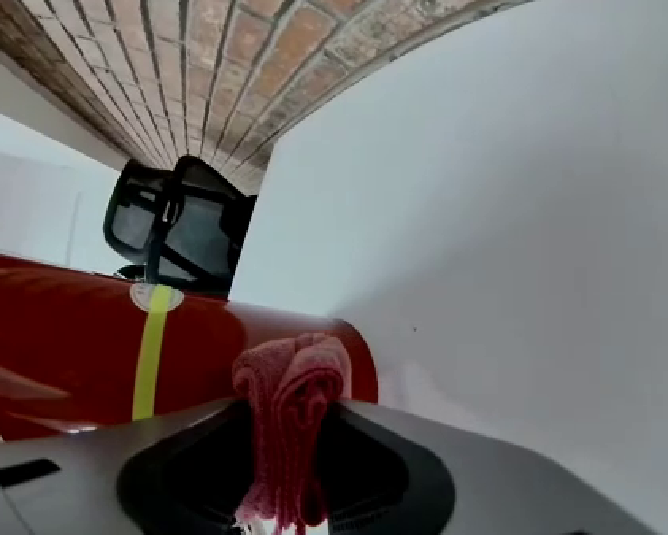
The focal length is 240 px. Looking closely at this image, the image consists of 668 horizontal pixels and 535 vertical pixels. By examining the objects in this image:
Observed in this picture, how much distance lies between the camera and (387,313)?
0.177 meters

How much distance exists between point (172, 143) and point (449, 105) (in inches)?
41.77

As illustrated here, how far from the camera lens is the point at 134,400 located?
0.074 meters

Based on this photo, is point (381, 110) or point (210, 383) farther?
point (381, 110)

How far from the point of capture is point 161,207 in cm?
59.3

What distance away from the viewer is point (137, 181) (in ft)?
1.790

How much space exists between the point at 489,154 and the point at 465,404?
0.483 feet

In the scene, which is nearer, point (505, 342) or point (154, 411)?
point (154, 411)

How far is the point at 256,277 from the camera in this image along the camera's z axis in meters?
0.447

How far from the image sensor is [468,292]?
0.440 ft

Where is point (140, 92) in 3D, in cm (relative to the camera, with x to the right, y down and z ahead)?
(-44.9, -44.4, 39.9)

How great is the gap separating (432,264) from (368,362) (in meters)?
0.083

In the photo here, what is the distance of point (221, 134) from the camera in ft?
2.027

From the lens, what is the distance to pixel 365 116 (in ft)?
0.857

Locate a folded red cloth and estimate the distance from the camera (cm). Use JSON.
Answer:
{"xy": [291, 416], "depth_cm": 8.1}

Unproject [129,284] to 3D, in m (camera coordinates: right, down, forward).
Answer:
(-0.122, 0.010, 0.112)

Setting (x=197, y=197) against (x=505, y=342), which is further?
(x=197, y=197)

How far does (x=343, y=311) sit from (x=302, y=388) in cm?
13.5
